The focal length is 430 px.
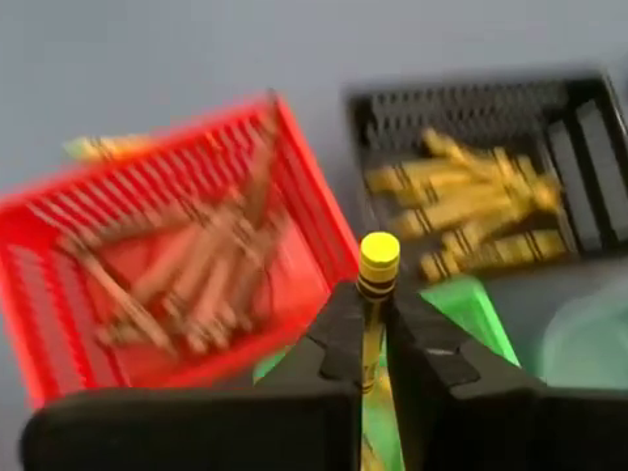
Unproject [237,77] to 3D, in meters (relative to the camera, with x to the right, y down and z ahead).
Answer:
(-0.050, -0.104, 0.285)

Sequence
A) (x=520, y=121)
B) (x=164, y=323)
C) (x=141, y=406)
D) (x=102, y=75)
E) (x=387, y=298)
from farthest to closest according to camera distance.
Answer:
(x=102, y=75) → (x=520, y=121) → (x=164, y=323) → (x=387, y=298) → (x=141, y=406)

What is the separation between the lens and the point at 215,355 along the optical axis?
22.8 centimetres

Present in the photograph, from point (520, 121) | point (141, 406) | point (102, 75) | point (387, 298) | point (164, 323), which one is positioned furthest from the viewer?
point (102, 75)

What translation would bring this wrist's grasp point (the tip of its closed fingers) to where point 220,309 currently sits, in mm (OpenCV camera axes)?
(-65, 20, 120)

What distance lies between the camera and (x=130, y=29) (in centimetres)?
29.2

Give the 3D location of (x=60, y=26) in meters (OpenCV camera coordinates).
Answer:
(-0.169, -0.139, 0.292)

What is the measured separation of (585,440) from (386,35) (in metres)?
0.31

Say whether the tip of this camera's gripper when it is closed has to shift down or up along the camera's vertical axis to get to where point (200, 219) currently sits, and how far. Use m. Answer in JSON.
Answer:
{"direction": "up", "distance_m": 0.028}

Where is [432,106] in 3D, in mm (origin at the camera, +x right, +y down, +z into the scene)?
(67, -73, 240)

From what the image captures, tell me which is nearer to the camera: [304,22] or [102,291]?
[102,291]

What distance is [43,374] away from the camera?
186mm

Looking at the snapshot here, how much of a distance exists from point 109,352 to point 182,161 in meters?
0.11

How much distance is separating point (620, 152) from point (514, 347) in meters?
0.12

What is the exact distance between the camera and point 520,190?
258mm

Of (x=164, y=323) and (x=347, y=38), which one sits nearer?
(x=164, y=323)

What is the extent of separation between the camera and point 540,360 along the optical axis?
192mm

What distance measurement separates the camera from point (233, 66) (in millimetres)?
288

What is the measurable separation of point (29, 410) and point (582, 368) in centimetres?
30.9

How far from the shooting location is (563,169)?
0.866 feet

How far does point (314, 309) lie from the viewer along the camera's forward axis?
0.24 metres

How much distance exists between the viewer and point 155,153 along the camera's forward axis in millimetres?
214

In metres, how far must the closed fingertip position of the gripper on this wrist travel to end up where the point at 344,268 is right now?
0.11

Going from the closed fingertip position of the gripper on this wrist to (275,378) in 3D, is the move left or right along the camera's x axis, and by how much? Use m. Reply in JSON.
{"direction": "left", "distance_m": 0.021}

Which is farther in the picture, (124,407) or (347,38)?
(347,38)

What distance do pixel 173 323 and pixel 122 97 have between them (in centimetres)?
15.2

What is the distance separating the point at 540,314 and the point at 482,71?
0.555 feet
